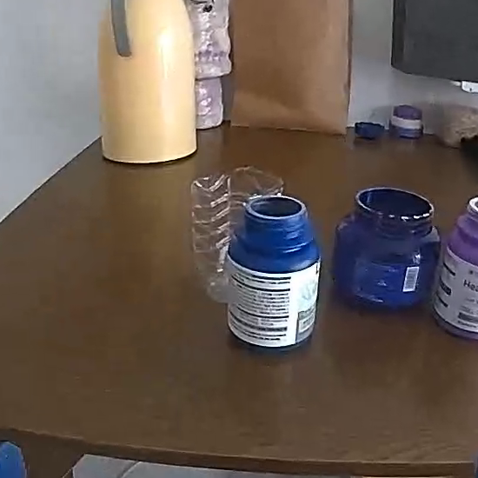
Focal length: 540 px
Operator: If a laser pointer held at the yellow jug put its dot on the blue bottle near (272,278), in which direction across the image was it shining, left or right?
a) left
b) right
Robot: b
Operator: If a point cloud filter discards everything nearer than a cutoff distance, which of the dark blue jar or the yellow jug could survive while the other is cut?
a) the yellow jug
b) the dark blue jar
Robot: a
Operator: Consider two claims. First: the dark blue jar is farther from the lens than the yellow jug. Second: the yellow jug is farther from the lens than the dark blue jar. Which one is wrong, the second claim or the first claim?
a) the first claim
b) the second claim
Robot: a
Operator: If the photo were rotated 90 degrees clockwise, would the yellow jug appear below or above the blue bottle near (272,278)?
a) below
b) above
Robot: b
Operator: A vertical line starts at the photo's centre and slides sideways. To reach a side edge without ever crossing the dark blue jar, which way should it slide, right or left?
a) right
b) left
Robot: b
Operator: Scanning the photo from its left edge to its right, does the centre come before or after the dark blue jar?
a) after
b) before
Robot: b
